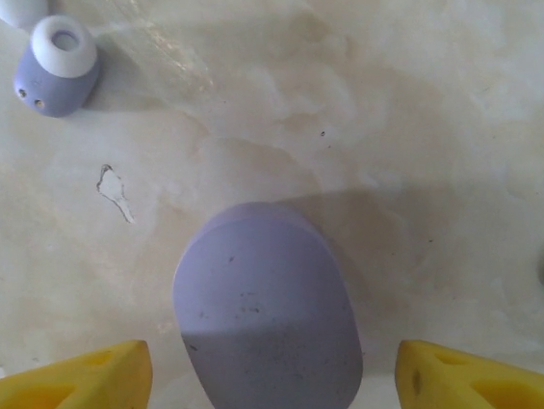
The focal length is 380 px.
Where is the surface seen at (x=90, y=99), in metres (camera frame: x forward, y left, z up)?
(0.099, 0.047, 0.027)

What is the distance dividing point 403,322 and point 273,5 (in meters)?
0.096

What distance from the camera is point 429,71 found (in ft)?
0.327

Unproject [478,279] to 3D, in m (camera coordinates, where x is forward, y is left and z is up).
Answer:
(0.111, -0.061, -0.022)

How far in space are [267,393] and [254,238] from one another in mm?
36

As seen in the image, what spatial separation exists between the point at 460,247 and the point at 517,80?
0.155 ft

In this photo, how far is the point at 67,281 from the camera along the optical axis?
109 mm

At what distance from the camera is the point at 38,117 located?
0.100 metres

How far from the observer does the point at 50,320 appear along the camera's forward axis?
11.1 cm

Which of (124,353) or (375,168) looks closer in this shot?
(124,353)

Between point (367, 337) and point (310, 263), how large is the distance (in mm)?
51

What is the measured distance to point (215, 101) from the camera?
0.100m

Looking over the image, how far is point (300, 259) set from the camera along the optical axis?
0.078 metres

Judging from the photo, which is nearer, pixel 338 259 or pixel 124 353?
pixel 124 353

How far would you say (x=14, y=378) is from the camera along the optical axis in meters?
0.070

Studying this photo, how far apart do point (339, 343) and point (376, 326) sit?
1.48 inches

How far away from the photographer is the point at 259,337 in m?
0.081

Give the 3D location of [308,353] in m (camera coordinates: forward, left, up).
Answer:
(0.081, -0.008, -0.032)

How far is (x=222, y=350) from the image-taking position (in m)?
0.082

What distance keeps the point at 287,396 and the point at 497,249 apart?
74 millimetres

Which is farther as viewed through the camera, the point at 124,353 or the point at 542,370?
the point at 542,370
